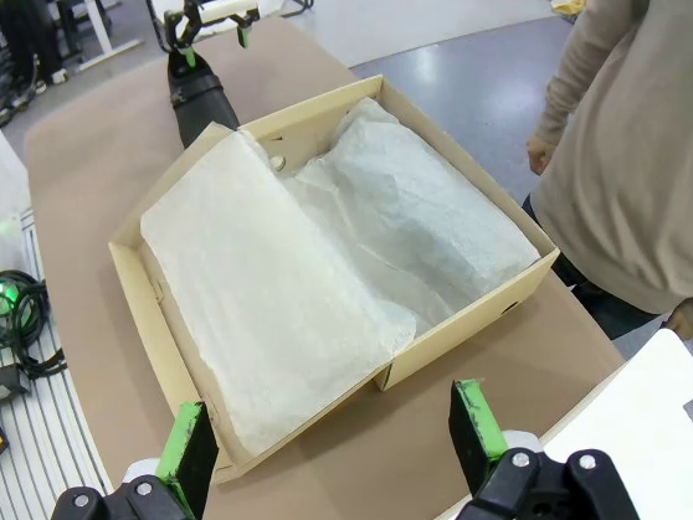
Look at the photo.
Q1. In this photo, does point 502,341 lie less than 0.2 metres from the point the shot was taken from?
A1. No.

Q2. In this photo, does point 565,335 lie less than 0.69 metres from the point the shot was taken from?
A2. Yes.

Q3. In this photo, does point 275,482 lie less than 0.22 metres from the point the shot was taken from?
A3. No.

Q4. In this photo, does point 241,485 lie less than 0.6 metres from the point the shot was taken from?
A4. Yes.

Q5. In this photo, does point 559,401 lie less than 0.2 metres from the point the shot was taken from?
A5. No.

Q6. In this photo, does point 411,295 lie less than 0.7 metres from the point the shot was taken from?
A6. Yes.

